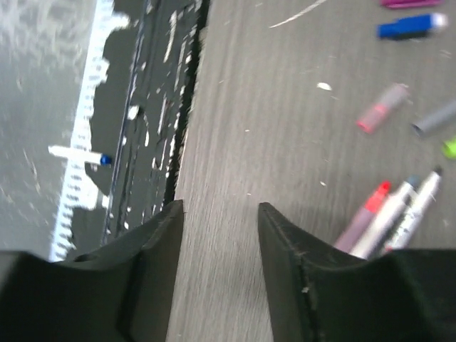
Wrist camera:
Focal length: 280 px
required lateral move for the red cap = Right.
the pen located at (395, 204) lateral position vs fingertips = 13 cm right.
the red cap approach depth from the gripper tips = 3 cm.
